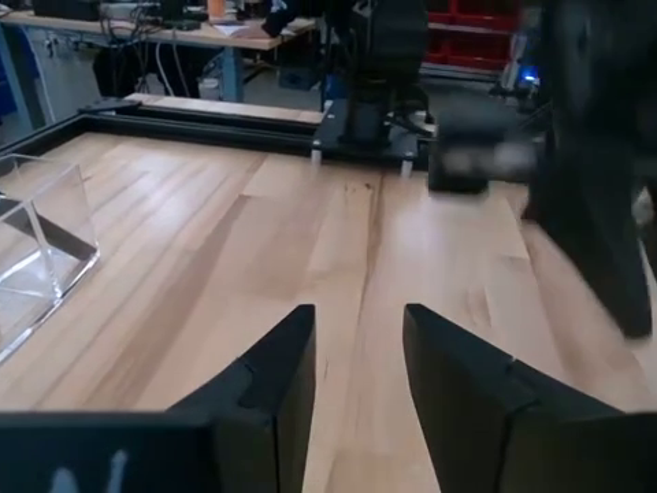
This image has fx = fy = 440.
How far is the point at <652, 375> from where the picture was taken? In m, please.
About 0.278 m
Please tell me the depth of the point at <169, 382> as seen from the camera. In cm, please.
About 24.9 cm
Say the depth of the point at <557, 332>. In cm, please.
About 30.6 cm
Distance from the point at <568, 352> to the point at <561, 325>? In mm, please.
About 27 mm
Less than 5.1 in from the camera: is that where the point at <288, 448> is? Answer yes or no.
Yes
